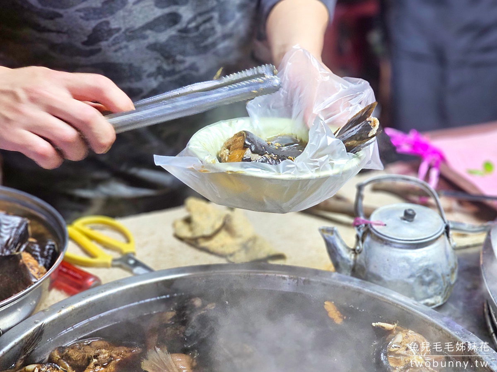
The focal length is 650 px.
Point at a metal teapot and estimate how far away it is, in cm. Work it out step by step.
Pixel: (400, 247)
Edge pixels: (320, 228), (457, 272)
Size in pixels = √((457 − 320)² + (272 − 228)²) = 144 px
Actual size ≈ 16.3 cm
Depth = focal length × actual size ÷ size in pixels = 650 × 16.3 ÷ 144 = 73.6 cm
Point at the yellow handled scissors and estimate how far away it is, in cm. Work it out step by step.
Pixel: (104, 240)
Edge pixels: (67, 228), (153, 269)
Size in pixels = √((153 − 67)² + (269 − 228)²) = 95 px
Actual size ≈ 12.9 cm
Depth = focal length × actual size ÷ size in pixels = 650 × 12.9 ÷ 95 = 88.3 cm
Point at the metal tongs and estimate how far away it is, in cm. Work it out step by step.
Pixel: (197, 99)
Edge pixels: (111, 123), (276, 76)
Size in pixels = √((276 − 111)² + (123 − 76)²) = 172 px
Actual size ≈ 17.3 cm
Depth = focal length × actual size ÷ size in pixels = 650 × 17.3 ÷ 172 = 65.4 cm
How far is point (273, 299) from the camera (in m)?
0.732
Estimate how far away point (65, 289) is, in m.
0.798
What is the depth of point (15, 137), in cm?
65.1
